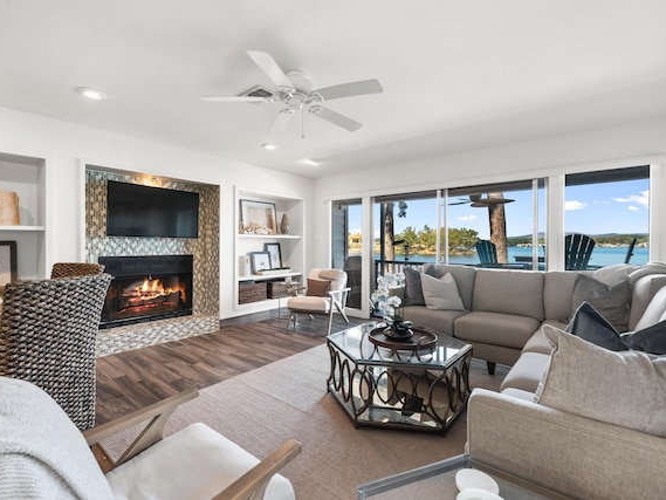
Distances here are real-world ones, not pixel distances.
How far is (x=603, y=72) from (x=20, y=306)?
3.80m

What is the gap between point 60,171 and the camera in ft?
10.9

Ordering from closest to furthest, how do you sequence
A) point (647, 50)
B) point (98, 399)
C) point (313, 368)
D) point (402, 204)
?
1. point (647, 50)
2. point (98, 399)
3. point (313, 368)
4. point (402, 204)

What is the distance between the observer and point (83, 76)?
2.46m

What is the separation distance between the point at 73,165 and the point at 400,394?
3.91 metres

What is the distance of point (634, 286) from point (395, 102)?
2579mm

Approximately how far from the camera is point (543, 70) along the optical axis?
2.40m

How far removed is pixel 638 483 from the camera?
37.3 inches

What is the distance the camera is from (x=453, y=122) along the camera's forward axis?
11.2 feet

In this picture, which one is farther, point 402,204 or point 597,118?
point 402,204

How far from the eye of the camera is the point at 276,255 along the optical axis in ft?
19.8

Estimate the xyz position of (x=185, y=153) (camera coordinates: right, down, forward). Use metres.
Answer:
(-1.94, -1.26, 4.31)

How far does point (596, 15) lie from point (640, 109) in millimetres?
1857

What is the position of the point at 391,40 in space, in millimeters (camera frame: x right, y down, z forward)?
(365, -1307, 2051)

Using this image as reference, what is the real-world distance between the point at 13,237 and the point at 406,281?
4213mm

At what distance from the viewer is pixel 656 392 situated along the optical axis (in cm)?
97

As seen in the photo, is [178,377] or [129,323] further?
[129,323]

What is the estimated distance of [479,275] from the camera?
12.5ft

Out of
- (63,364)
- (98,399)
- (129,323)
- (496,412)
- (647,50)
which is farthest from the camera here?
(129,323)

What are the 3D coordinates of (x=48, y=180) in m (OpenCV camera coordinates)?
(-2.82, -0.68, 3.24)

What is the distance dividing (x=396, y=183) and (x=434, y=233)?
99cm

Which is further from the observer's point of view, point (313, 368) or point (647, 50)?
point (313, 368)

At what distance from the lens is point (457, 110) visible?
3.12 meters
